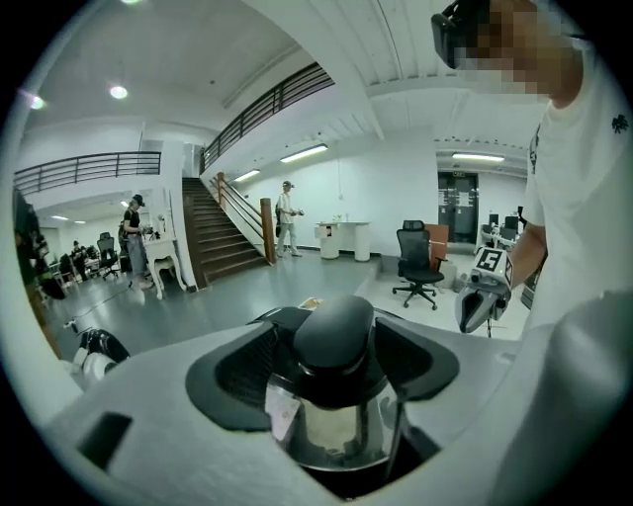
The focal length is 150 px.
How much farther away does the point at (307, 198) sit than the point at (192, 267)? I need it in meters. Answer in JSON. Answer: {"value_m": 1.92}
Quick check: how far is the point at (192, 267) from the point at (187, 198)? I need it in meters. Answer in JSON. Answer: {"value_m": 0.95}
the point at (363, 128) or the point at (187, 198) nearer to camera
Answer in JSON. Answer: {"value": "point at (187, 198)"}
